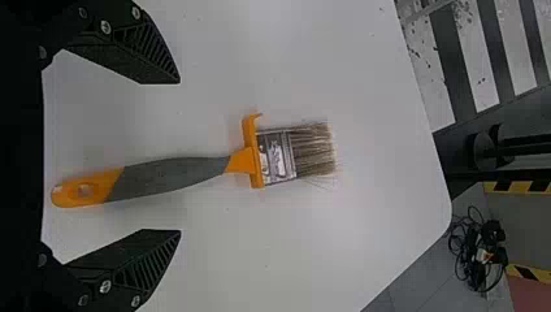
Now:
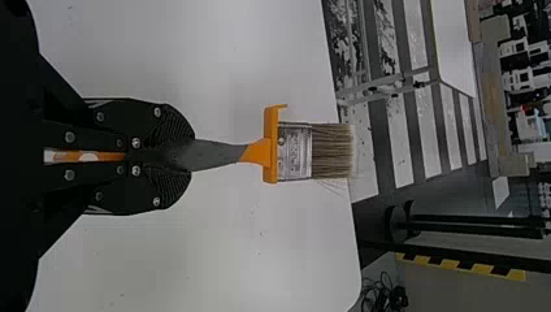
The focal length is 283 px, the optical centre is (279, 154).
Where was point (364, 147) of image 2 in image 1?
[431, 71]
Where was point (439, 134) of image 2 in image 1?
[531, 38]
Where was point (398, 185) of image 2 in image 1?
[479, 108]
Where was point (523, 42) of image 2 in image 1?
out of view
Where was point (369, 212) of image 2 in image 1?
[447, 144]
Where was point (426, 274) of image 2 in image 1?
[527, 204]
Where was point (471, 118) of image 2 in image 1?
out of view
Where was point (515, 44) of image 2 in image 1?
out of view
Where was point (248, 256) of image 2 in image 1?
[300, 183]
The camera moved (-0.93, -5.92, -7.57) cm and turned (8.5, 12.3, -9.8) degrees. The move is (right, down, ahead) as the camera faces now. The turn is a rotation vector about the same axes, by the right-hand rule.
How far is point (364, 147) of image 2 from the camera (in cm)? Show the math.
In image 1: (431, 71)
Lens distortion: small
Corrected for the turn = (431, 71) rotated by (-8.5, -12.3, 9.8) degrees = (364, 139)
Parallax in y = 139 - 147 = -8 px, too small to triangulate
Depth by eye: about 209.9 cm
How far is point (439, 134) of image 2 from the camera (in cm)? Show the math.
In image 1: (531, 38)
Lens distortion: small
Corrected for the turn = (531, 38) rotated by (-8.5, -12.3, 9.8) degrees = (442, 129)
Parallax in y = 129 - 134 = -5 px, too small to triangulate
Depth by eye: about 340.9 cm
